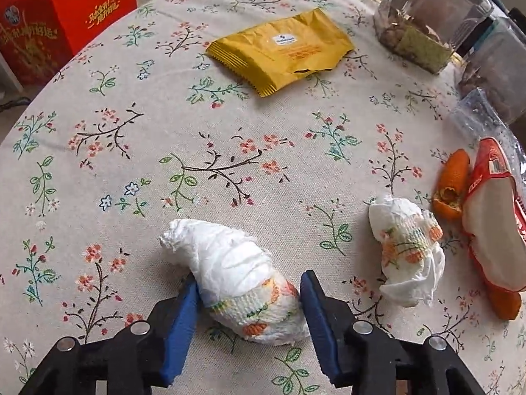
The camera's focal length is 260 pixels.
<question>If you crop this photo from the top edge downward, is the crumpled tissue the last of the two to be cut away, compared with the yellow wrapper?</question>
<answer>yes</answer>
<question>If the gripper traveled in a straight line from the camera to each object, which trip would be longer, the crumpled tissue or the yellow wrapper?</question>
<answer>the yellow wrapper</answer>
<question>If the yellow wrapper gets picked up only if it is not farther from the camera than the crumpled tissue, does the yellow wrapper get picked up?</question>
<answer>no</answer>
